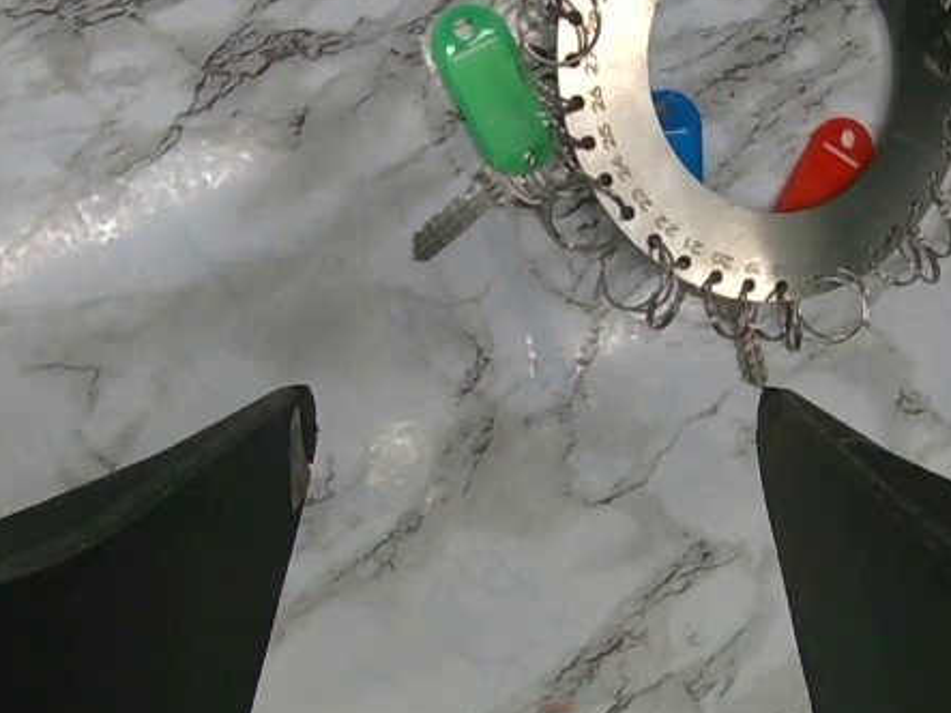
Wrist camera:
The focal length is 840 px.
Q: Someone behind the camera has a finger on the blue-headed key near <681, 132>. Should I tell them to slide it right or left to reach the green-headed key near <492, 93>?
Options: left | right
A: left
Q: Which way in the image would the blue-headed key near <681, 132> need to slide to cover the red-headed key near <825, 168>, right or left?
Options: right | left
A: right
Q: If the arm slides the red-headed key near <825, 168> to the right in the image, does that move it away from or toward the green-headed key near <492, 93>?
Options: away from | toward
A: away from
